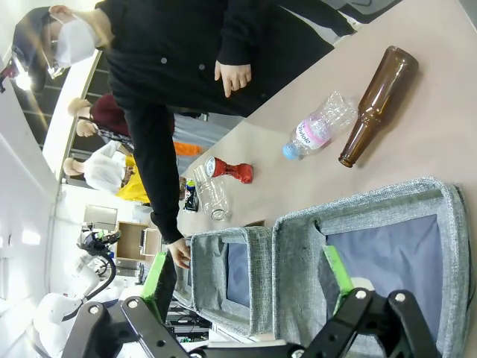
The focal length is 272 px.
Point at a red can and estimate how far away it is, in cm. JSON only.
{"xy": [230, 171], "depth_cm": 69.1}
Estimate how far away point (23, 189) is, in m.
2.956
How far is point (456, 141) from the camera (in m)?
0.256
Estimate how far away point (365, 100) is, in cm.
34.7
